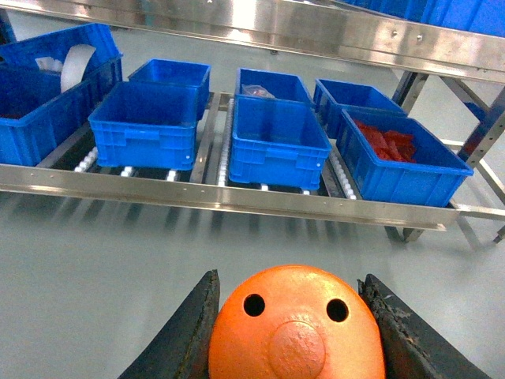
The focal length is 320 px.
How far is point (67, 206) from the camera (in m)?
1.35
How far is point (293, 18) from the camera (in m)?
0.69
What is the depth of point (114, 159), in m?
1.05
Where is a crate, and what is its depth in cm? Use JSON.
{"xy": [293, 134], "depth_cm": 142.7}
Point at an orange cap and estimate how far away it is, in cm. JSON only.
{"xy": [293, 323], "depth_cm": 7.3}
